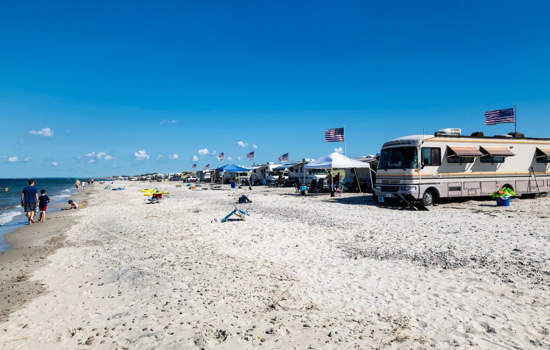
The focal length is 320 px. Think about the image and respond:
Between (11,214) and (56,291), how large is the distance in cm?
1827

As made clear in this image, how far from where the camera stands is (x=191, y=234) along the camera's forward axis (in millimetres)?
9758

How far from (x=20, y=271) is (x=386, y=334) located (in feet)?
25.2

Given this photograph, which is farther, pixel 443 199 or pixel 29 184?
pixel 443 199

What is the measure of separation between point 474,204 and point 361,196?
6795 millimetres

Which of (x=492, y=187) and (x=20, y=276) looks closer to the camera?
(x=20, y=276)

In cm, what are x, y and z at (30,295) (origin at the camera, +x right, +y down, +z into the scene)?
(-419, 206, 541)

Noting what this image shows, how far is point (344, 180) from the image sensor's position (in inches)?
1058

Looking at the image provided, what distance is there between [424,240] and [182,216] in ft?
32.0

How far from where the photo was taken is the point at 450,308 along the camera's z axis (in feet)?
13.8

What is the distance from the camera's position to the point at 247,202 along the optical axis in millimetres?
18203

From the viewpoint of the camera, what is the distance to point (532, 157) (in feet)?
54.8

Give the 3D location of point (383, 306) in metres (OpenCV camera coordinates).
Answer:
(1.49, 1.80, 4.35)

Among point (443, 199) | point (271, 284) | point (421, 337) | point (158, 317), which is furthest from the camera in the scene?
point (443, 199)

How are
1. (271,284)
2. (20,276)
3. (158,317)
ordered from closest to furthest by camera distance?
(158,317) → (271,284) → (20,276)

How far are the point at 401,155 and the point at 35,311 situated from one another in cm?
1393

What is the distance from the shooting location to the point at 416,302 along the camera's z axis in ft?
14.5

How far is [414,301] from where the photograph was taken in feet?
14.6

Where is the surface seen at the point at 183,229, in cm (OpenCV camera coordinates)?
(-305, 183, 1059)

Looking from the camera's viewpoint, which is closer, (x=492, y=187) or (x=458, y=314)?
(x=458, y=314)

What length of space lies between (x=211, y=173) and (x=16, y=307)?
54.9 m

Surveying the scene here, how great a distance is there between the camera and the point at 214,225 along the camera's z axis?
1100 centimetres

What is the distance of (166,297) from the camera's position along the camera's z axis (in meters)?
4.86
